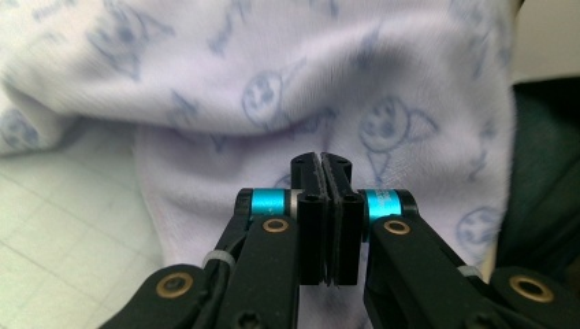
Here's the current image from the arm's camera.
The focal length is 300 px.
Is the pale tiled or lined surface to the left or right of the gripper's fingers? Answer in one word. Left
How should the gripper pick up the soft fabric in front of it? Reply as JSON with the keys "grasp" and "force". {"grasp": "pinch a raised fold between the fingertips", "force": "gentle but firm enough that it doesn't slip"}
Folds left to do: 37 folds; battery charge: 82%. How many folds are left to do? There are 37 folds left to do.
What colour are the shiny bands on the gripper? Bright blue
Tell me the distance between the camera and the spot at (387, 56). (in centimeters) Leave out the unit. 11.2
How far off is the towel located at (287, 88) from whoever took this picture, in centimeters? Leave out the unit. 11.5
